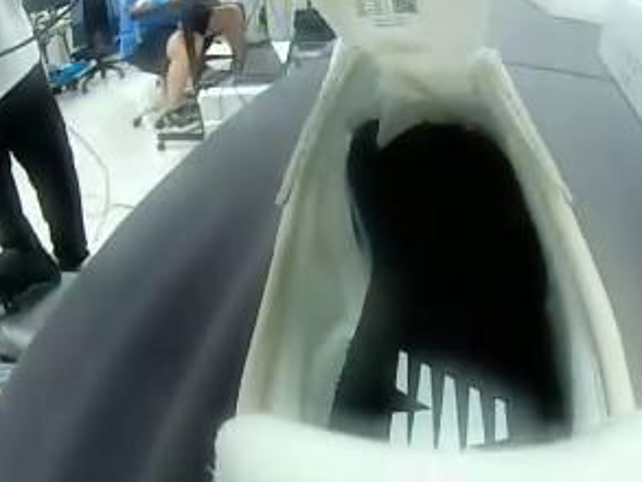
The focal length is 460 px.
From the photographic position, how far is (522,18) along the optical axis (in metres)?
0.749

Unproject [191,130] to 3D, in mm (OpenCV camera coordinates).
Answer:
(-679, -565, 2265)

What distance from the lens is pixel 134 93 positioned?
331.5cm

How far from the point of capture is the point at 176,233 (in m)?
0.265

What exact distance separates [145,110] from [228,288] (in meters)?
3.016

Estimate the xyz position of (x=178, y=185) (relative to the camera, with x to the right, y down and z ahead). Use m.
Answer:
(-0.101, -0.040, 0.313)

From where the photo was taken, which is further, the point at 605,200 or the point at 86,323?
the point at 605,200

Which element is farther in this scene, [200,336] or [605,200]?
[605,200]

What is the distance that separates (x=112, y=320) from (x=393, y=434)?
0.541 ft

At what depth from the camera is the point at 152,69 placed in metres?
2.298

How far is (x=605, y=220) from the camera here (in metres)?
0.229

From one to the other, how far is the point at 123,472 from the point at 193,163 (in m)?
0.235

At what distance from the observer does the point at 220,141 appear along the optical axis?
363 mm

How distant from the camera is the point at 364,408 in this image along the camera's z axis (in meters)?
0.114

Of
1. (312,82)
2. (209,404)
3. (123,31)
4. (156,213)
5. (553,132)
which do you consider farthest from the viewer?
(123,31)

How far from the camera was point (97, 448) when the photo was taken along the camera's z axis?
0.159 m

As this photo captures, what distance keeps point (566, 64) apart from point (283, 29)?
1754mm
